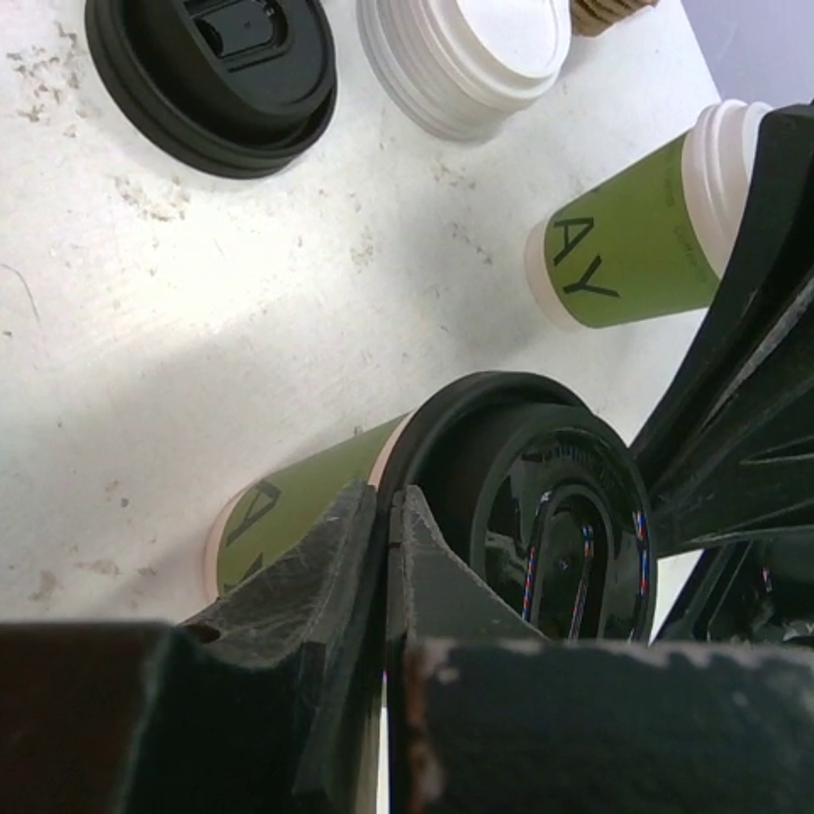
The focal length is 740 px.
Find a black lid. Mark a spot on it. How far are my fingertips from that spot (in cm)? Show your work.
Where the fingertips would meet: pixel (384, 499), depth ≈ 14.9 cm
Black lid: pixel (216, 68), depth ≈ 23.2 cm
Forward = object depth - fingertip depth = 23.2 - 14.9 = 8.3 cm
Right of the fingertips ≈ -5.6 cm
Down from the fingertips ≈ -12.7 cm
Straight-line distance = sqrt(forward^2 + right^2 + down^2) = sqrt(8.3^2 + (-5.6)^2 + (-12.7)^2) = 16.2 cm
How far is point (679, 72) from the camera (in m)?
0.540
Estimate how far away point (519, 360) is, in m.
0.363
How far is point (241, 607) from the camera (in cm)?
8.3
